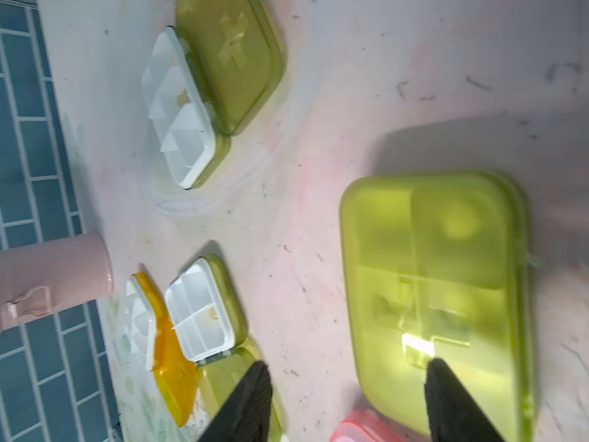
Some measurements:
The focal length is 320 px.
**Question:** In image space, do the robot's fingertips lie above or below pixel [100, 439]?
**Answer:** The robot's fingertips appear above pixel [100, 439] in the camera image.

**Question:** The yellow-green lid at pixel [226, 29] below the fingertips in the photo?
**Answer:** No.

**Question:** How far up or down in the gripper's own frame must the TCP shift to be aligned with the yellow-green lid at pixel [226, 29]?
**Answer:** The gripper should go 0.082 metres up.

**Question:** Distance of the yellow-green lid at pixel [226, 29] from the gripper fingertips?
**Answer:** That's about 0.183 metres.

